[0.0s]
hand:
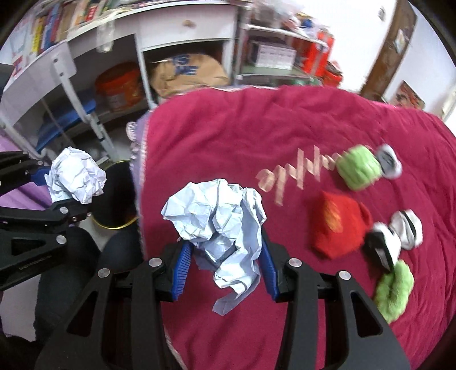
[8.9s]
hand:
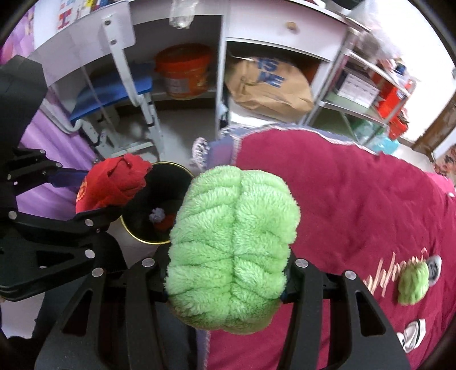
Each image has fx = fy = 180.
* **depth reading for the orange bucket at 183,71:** 49.9 cm
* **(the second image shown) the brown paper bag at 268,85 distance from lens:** 45.2 cm
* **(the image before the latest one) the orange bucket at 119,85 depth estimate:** 52.9 cm
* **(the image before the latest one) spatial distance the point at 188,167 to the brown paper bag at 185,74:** 50.6 cm
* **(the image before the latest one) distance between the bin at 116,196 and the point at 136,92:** 46.0 cm
